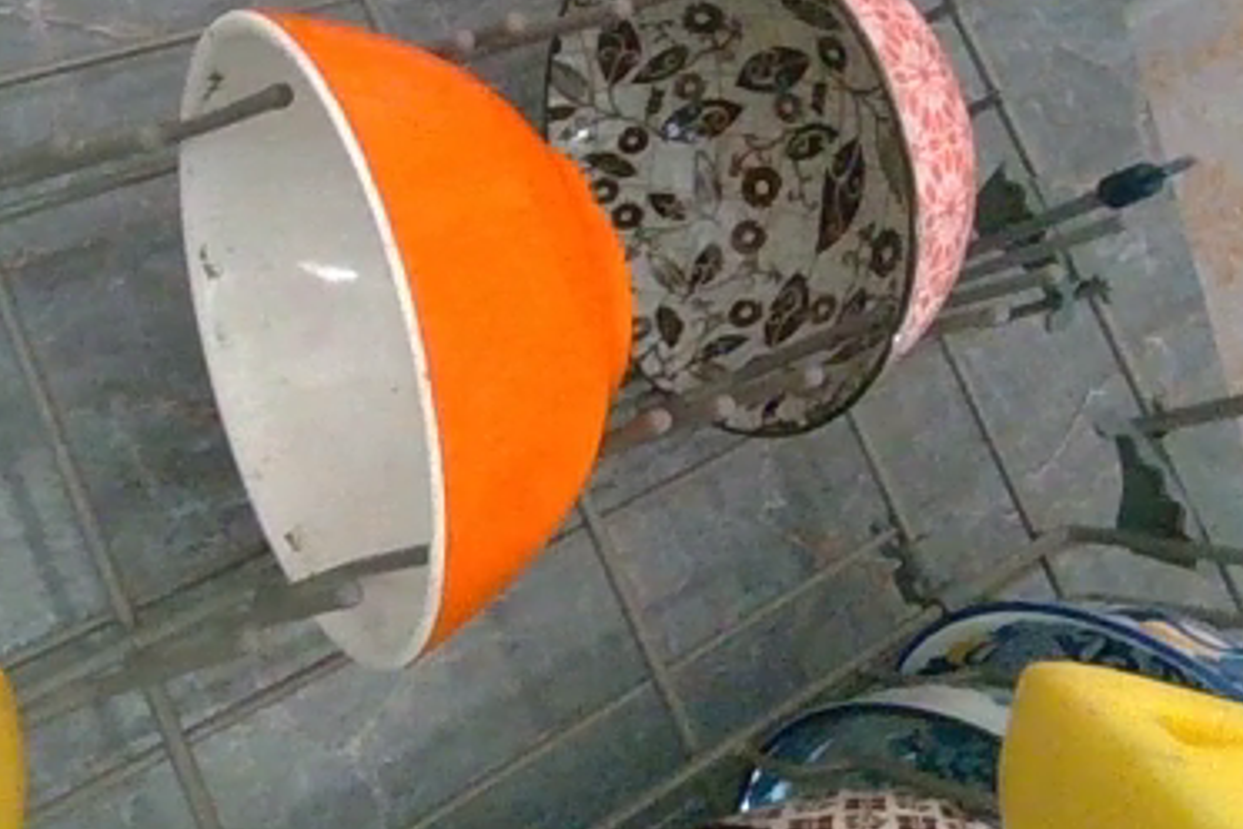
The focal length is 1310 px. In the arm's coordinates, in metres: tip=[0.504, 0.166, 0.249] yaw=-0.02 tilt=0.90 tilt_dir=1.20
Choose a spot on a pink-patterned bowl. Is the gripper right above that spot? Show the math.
Pink-patterned bowl: at (770, 128)
Where the gripper would land: (104, 741)
Error right in the image ≈ 0.138 m
Error up in the image ≈ 0.144 m
Image right, in the arm's axes = (cos(yaw), sin(yaw)) = (cos(-0.02), sin(-0.02)) = (1.000, -0.020)
Image up, in the arm's axes = (-sin(yaw), cos(yaw)) = (0.020, 1.000)
Move = error right · image right + error up · image up = 0.138 · (1.000, -0.020) + 0.144 · (0.020, 1.000) = (0.141, 0.141) m
Goal = tip + move = (0.504, 0.166) + (0.141, 0.141) = (0.645, 0.307) m
Distance to move = √(0.141² + 0.141²) = 0.199 m
Lined up (within 0.02 m)? 0.199 ≥ 0.02, so no
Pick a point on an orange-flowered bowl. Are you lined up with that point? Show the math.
Orange-flowered bowl: at (412, 289)
Where the gripper would land: (104, 741)
Error right in the image ≈ 0.017 m
Error up in the image ≈ 0.059 m
Image right, in the arm's axes = (cos(yaw), sin(yaw)) = (cos(-0.02), sin(-0.02)) = (1.000, -0.020)
Image up, in the arm's axes = (-sin(yaw), cos(yaw)) = (0.020, 1.000)
Move = error right · image right + error up · image up = 0.017 · (1.000, -0.020) + 0.059 · (0.020, 1.000) = (0.018, 0.059) m
Goal = tip + move = (0.504, 0.166) + (0.018, 0.059) = (0.522, 0.225) m
Distance to move = √(0.018² + 0.059²) = 0.062 m
Lined up (within 0.02 m)? 0.062 ≥ 0.02, so no
